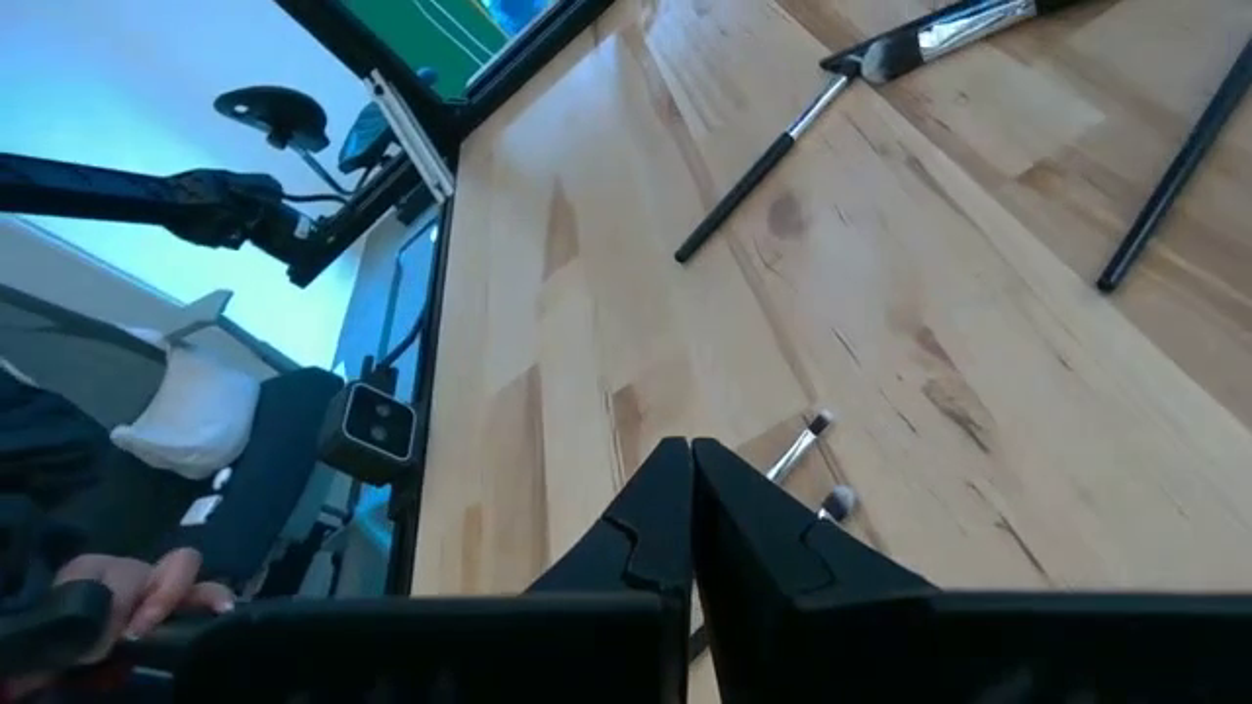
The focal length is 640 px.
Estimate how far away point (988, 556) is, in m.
0.17
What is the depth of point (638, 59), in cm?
50.5
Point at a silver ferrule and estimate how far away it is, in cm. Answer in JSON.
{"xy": [936, 38], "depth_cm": 28.1}
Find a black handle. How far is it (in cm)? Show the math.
Location: (785, 143)
Endpoints: (677, 261), (789, 137)
Size in the image = sqrt((789 - 677)^2 + (261 - 137)^2) = 167 px
True size ≈ 8.3 cm
Depth = focal length * true size / size in the image = 640 * 8.3 / 167 = 31.8 cm
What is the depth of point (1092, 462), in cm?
16.5
